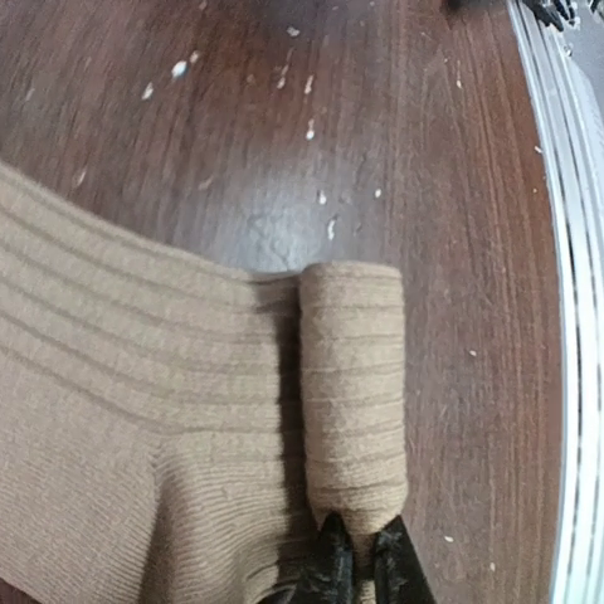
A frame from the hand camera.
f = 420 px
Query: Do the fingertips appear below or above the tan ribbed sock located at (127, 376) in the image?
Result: below
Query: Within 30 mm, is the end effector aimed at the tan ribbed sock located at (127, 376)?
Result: no
